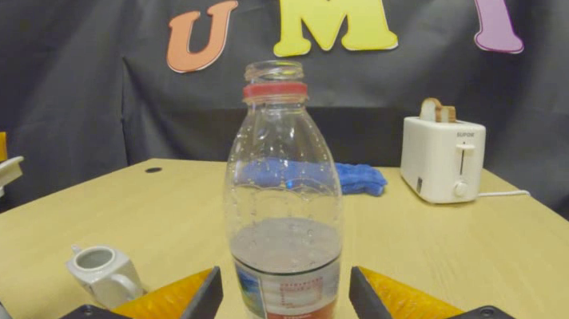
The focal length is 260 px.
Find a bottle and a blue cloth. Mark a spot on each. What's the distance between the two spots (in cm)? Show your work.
Bottle: at (283, 187), depth ~ 11.5 cm
Blue cloth: at (361, 179), depth ~ 53.0 cm
Gap in the image plane ~ 15.9 cm
Depth gap = 53.0 - 11.5 = 41.5 cm
Straight-line distance = sqrt(gap in the image plane**2 + depth gap**2) = sqrt(15.9**2 + 41.5**2) = 44.4 cm
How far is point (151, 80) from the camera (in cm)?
91.2
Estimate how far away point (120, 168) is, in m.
0.99
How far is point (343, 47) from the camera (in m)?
0.62
